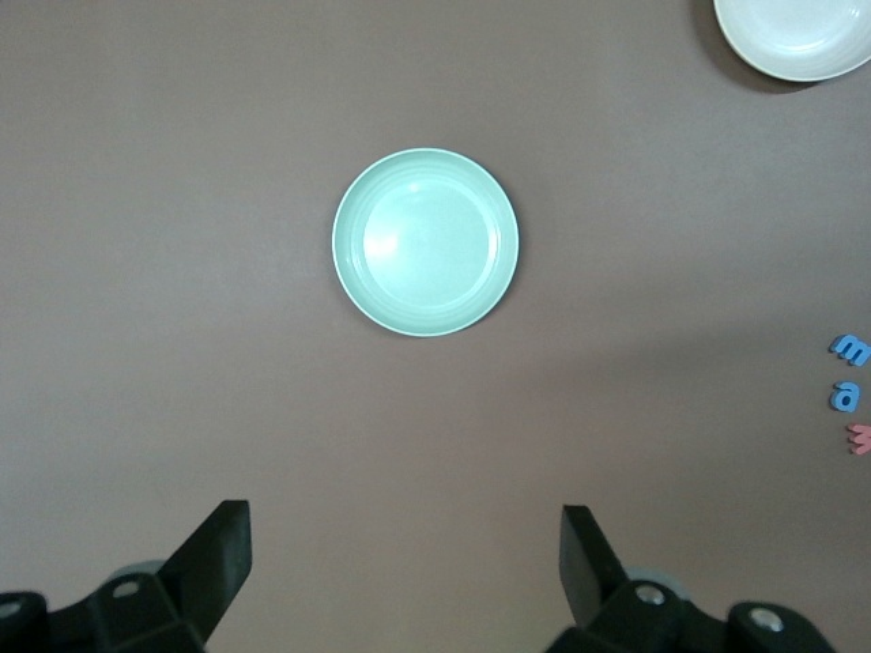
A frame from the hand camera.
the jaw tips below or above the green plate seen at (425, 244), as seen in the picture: below
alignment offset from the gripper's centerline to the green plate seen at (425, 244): 0.6cm left, then 12.2cm up
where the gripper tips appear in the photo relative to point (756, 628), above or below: above
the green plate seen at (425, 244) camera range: 58.4cm
